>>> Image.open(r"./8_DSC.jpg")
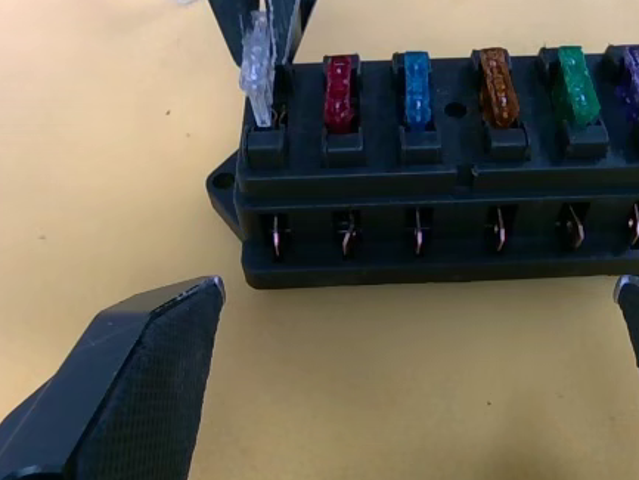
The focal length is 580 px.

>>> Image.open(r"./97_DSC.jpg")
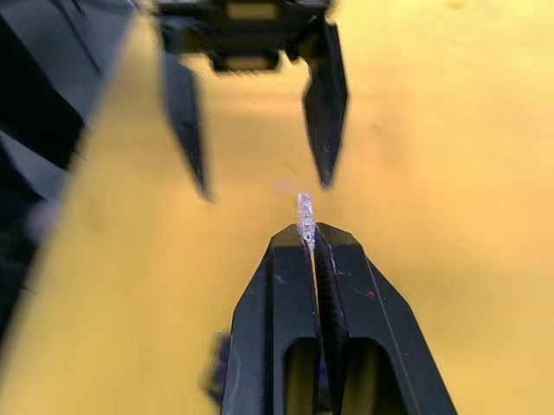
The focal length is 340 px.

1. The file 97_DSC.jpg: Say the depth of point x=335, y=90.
0.143 m
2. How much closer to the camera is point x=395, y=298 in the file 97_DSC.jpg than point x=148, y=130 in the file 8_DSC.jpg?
0.102 m
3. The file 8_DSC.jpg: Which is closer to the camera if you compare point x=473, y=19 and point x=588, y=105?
Point x=588, y=105
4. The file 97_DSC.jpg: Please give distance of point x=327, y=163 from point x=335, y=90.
0.031 m
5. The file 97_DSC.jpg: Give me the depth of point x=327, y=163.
0.142 m
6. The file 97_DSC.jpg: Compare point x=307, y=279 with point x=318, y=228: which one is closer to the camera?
Point x=307, y=279
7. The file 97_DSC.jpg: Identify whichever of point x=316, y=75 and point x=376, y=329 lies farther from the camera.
Point x=316, y=75
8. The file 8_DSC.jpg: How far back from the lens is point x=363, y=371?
0.119 m
